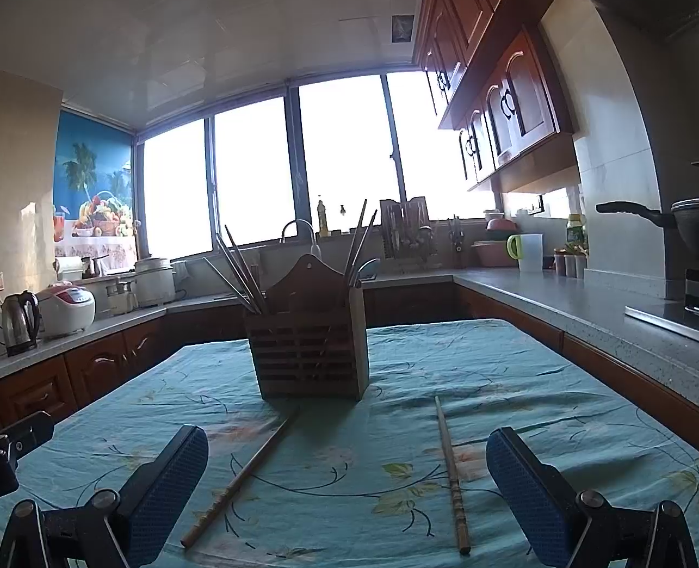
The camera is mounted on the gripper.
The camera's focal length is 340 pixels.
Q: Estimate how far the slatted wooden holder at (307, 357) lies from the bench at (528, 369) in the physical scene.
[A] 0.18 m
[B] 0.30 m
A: [B]
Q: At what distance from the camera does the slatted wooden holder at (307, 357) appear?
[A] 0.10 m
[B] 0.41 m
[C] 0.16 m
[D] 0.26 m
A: [B]
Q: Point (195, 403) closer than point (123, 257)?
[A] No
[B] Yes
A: [B]
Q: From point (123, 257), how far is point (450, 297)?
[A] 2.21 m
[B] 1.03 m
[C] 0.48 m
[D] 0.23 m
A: [A]
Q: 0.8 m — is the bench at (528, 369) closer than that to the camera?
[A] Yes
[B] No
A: [A]
